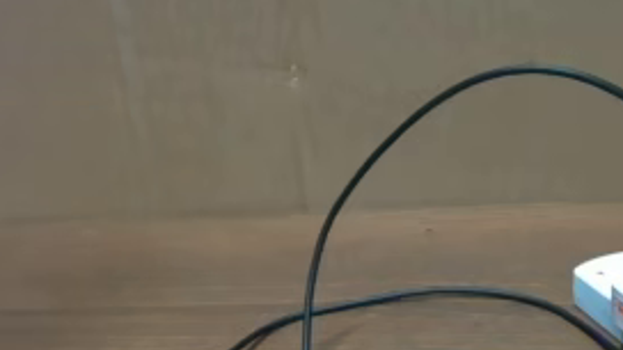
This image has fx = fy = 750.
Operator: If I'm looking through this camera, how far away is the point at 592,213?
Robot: ~22.7 inches
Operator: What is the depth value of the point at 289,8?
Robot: ~24.0 inches
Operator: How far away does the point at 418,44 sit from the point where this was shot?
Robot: ~23.4 inches
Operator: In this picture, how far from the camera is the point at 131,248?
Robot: ~25.0 inches
